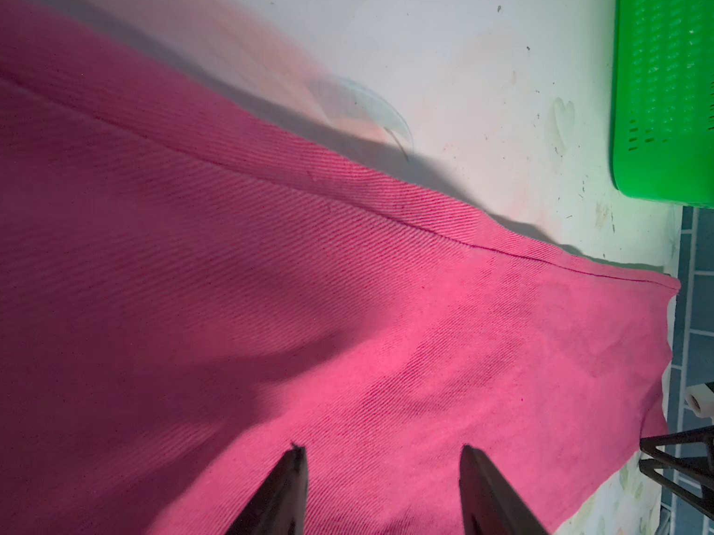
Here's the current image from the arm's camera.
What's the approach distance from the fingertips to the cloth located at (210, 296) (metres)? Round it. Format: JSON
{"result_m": 0.02}
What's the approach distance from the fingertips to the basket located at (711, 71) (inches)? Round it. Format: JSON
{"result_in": 8}
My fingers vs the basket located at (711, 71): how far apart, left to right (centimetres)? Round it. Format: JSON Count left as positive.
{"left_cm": -24}
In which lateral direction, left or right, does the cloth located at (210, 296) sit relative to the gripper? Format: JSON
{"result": "left"}
